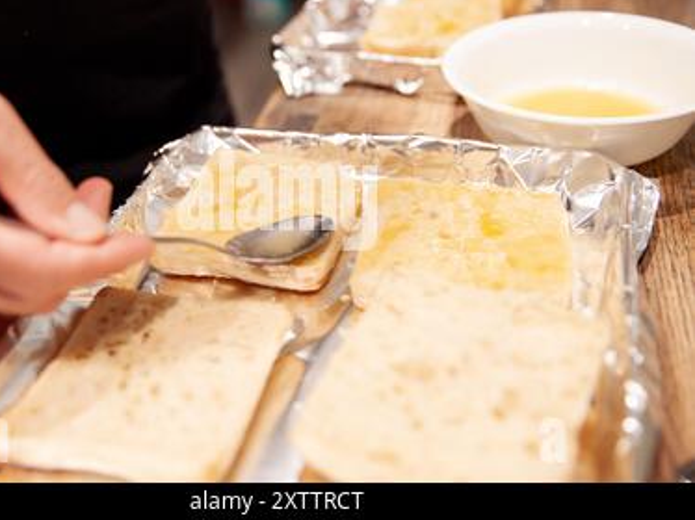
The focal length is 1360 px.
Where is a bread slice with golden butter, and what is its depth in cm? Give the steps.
Position in the image: (452, 389)
Edge pixels: (303, 411), (601, 363)
Size in pixels = √((601 - 303)² + (411 - 363)²) = 302 px
True size ≈ 11.3 cm
Distance = focal length · true size / size in pixels = 1360 · 11.3 / 302 = 50.9 cm
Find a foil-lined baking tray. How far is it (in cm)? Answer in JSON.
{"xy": [316, 335], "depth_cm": 57.5}
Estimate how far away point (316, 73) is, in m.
0.79
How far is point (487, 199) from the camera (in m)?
0.62
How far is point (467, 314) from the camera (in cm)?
53.8
